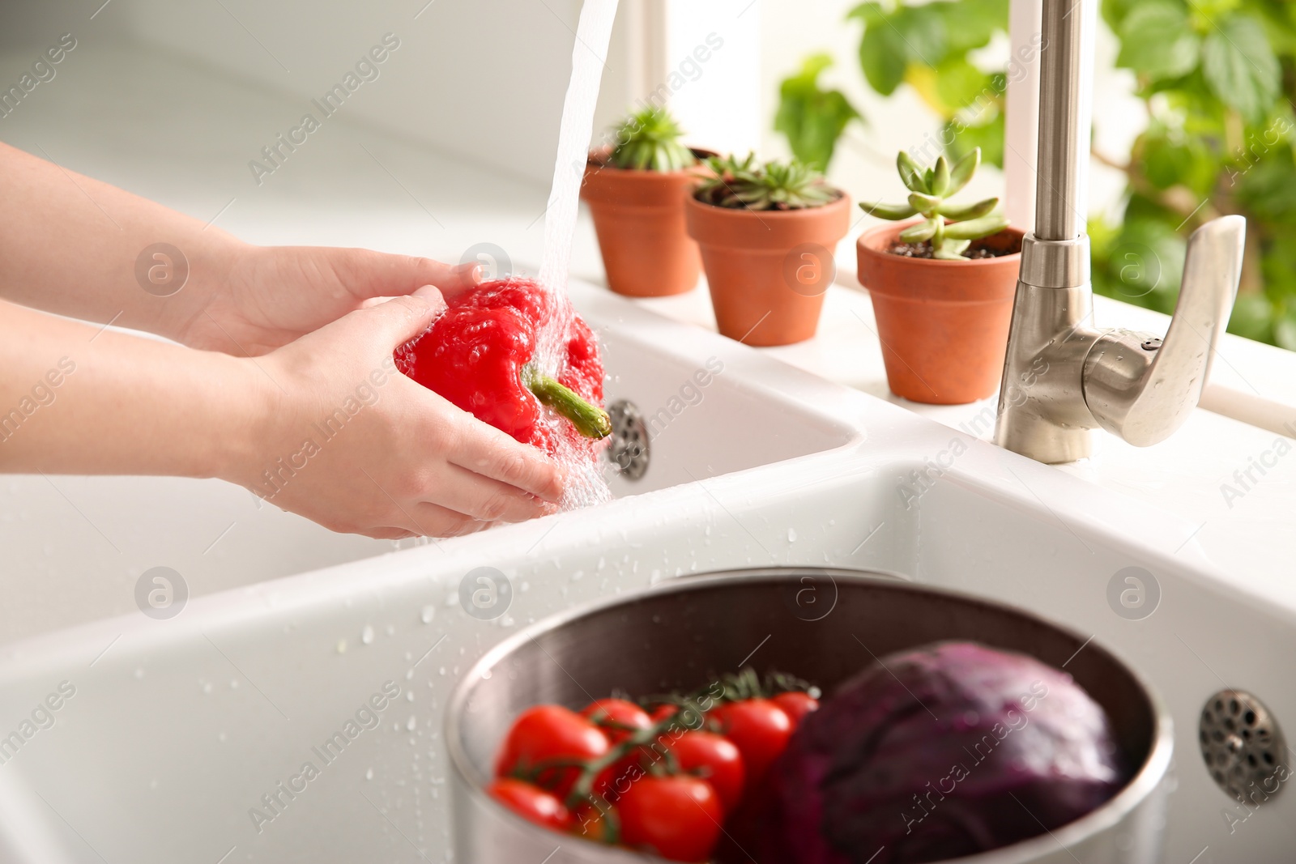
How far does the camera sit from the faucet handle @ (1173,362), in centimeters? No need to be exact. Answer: 71 cm
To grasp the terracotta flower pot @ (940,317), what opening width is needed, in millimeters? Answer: 68 mm
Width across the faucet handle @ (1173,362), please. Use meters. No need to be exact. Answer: 0.04 m
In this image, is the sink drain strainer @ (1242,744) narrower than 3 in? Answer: yes
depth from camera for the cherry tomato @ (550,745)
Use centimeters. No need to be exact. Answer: 50 cm
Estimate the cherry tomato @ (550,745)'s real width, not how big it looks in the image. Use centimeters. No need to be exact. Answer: 3 cm
